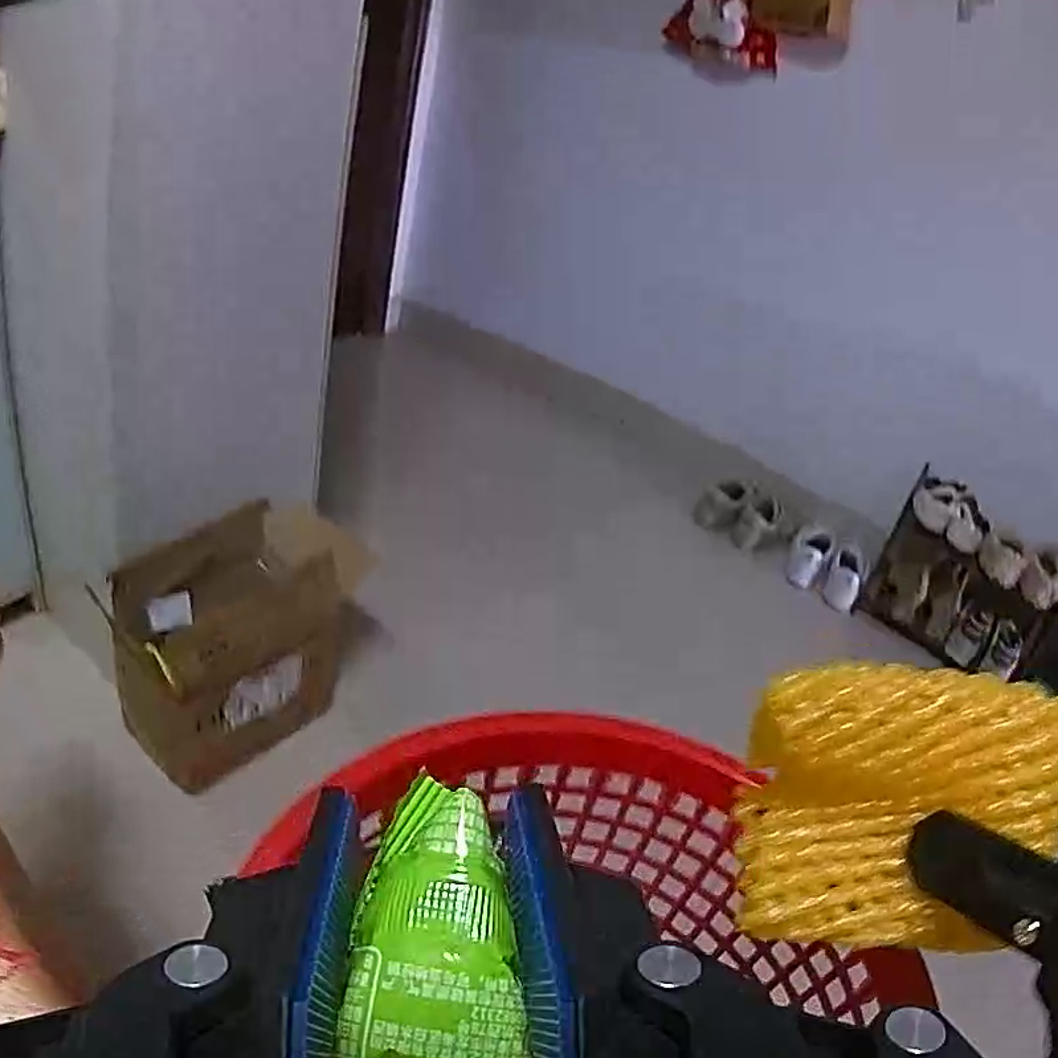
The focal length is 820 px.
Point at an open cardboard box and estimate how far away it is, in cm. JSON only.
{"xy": [229, 636], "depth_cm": 92.7}
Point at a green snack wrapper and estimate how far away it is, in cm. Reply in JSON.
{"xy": [441, 967], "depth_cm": 9.0}
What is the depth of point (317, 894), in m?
0.090
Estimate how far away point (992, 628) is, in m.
1.344
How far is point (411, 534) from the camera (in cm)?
152.5
